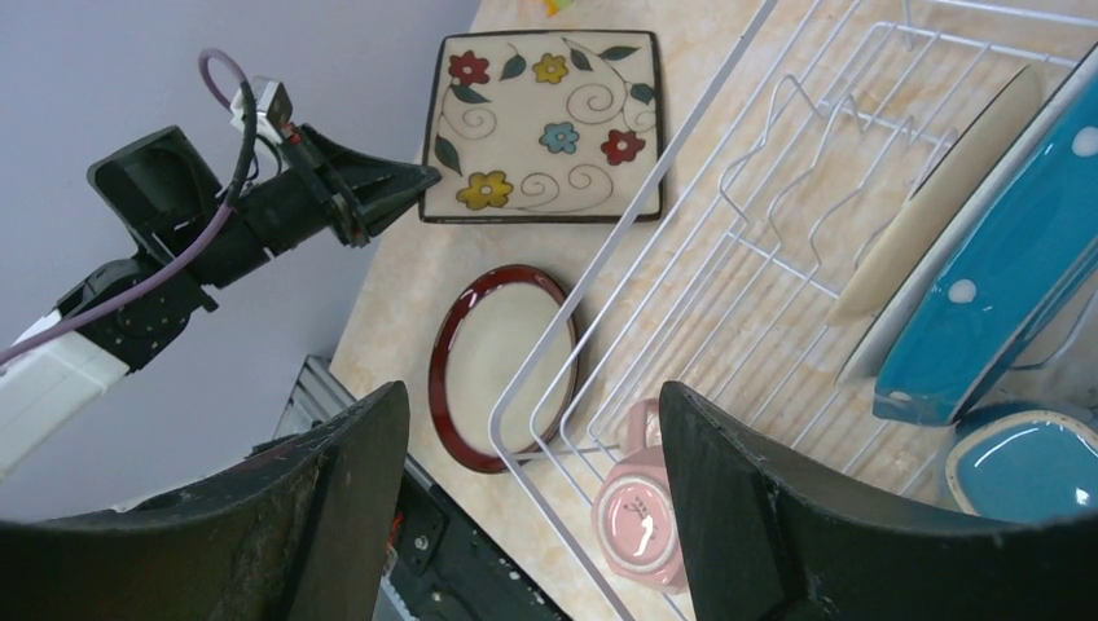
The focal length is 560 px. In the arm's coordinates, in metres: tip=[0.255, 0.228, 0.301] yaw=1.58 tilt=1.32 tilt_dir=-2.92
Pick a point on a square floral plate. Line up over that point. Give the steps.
Square floral plate: at (543, 145)
Spot straight below the gripper: (825, 475)
Gap right in the picture: about -0.174 m
Gap up in the picture: about 0.299 m
Picture right, in the arm's axes = (cos(yaw), sin(yaw)) = (cos(1.58), sin(1.58)) = (-0.009, 1.000)
Picture up, in the arm's axes = (-sin(yaw), cos(yaw)) = (-1.000, -0.009)
Move = gap right * picture right + gap up * picture up = -0.174 * (-0.009, 1.000) + 0.299 * (-1.000, -0.009) = (-0.297, -0.177) m
Goal = tip + move = (0.255, 0.228) + (-0.297, -0.177) = (-0.042, 0.051) m
Length of the move = sqrt((-0.297)^2 + (-0.177)^2) = 0.346 m
Lined up already (within 0.02 m)? 0.346 >= 0.02, so no
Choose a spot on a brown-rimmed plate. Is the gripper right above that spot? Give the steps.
Brown-rimmed plate: at (505, 309)
Spot straight below the gripper: (825, 475)
Gap right in the picture: about -0.272 m
Gap up in the picture: about 0.181 m
Picture right, in the arm's axes = (cos(yaw), sin(yaw)) = (cos(1.58), sin(1.58)) = (-0.009, 1.000)
Picture up, in the arm's axes = (-sin(yaw), cos(yaw)) = (-1.000, -0.009)
Move = gap right * picture right + gap up * picture up = -0.272 * (-0.009, 1.000) + 0.181 * (-1.000, -0.009) = (-0.179, -0.274) m
Goal = tip + move = (0.255, 0.228) + (-0.179, -0.274) = (0.076, -0.046) m
Length of the move = sqrt((-0.179)^2 + (-0.274)^2) = 0.327 m
Lined up (within 0.02 m)? 0.327 >= 0.02, so no
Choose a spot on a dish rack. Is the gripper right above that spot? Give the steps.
Dish rack: at (703, 298)
Spot straight below the gripper: (825, 475)
Gap right in the picture: about -0.066 m
Gap up in the picture: about 0.140 m
Picture right, in the arm's axes = (cos(yaw), sin(yaw)) = (cos(1.58), sin(1.58)) = (-0.009, 1.000)
Picture up, in the arm's axes = (-sin(yaw), cos(yaw)) = (-1.000, -0.009)
Move = gap right * picture right + gap up * picture up = -0.066 * (-0.009, 1.000) + 0.140 * (-1.000, -0.009) = (-0.139, -0.067) m
Goal = tip + move = (0.255, 0.228) + (-0.139, -0.067) = (0.116, 0.161) m
Length of the move = sqrt((-0.139)^2 + (-0.067)^2) = 0.154 m
Lined up (within 0.02 m)? 0.154 >= 0.02, so no
